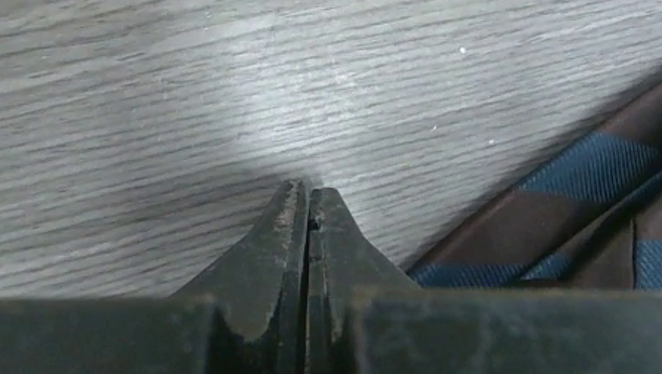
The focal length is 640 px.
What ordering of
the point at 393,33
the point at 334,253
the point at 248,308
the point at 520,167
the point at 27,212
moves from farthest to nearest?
the point at 520,167, the point at 393,33, the point at 27,212, the point at 334,253, the point at 248,308

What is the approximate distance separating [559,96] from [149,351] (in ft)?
0.537

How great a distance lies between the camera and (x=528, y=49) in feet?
0.558

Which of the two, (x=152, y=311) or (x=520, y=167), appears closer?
(x=152, y=311)

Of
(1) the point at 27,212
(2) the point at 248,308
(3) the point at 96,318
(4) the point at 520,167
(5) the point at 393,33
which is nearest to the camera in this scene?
(3) the point at 96,318

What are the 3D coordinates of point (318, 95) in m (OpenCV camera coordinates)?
(-0.003, -0.022, 0.150)

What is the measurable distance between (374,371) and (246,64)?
0.386 ft

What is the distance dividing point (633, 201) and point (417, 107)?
7.2 centimetres

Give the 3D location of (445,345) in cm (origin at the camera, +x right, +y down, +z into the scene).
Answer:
(0.6, 0.8, 3.4)

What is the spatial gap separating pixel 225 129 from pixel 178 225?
2.4 cm

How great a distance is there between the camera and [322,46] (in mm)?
148

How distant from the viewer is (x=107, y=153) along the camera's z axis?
135 millimetres

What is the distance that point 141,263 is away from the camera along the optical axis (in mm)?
142

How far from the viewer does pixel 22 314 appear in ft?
0.113

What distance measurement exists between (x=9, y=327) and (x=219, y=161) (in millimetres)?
112

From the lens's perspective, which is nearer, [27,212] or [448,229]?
[27,212]

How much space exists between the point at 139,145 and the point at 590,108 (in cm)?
12.4

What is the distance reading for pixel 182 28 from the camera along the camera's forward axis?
136mm

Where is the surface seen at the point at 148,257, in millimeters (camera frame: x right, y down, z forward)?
(-41, 15, 143)

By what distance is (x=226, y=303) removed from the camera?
83 mm

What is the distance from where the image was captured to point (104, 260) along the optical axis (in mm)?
139

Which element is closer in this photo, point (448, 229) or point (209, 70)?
point (209, 70)

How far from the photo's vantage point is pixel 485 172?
0.563ft
